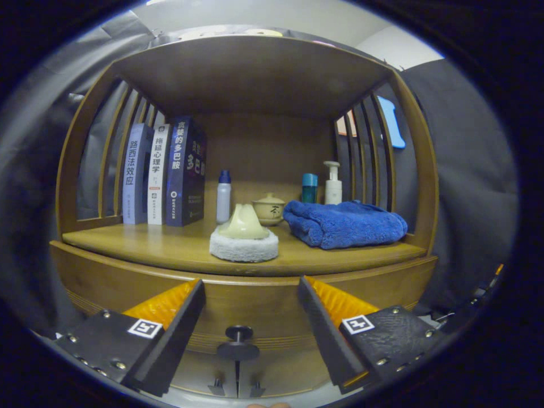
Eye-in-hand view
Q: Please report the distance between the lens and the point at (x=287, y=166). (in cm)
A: Maybe 53.3 centimetres.
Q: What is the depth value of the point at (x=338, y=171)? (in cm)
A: I'd estimate 49.8 centimetres.
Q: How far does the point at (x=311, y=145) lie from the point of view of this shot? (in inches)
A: Around 21.2 inches.
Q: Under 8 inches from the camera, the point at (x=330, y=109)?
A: No.
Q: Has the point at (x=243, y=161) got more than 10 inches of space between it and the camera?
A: Yes.
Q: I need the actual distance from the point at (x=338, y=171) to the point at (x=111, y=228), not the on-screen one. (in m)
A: Approximately 0.561 metres.
